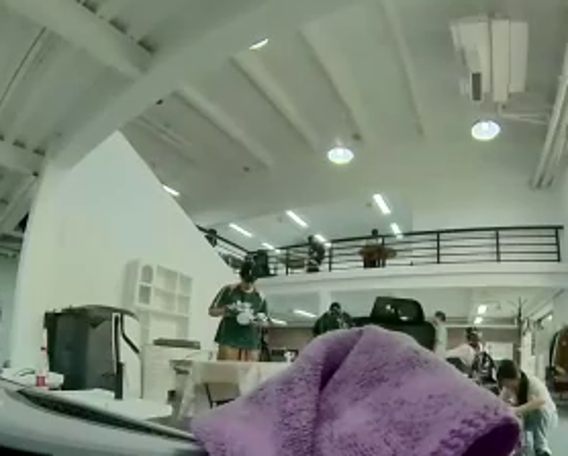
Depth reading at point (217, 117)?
Approximately 6.32 metres.
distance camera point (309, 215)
Approximately 7.37 metres.
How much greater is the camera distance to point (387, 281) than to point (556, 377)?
Approximately 2.69 metres.
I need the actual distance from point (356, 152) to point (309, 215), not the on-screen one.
Approximately 1.74 metres.
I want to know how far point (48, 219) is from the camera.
Approximately 2.80 metres.
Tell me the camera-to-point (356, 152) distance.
Approximately 6.88 metres.
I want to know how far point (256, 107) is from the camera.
Approximately 6.27 metres.
